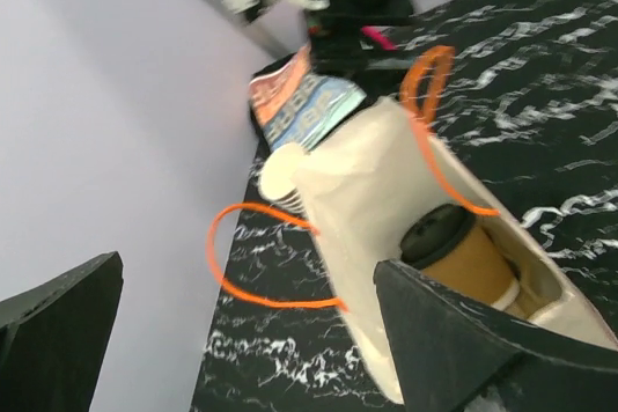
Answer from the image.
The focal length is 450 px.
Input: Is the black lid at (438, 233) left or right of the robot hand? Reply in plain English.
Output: Right, judging by the image.
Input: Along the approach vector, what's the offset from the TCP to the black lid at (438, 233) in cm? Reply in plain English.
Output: 18.6 cm ahead.
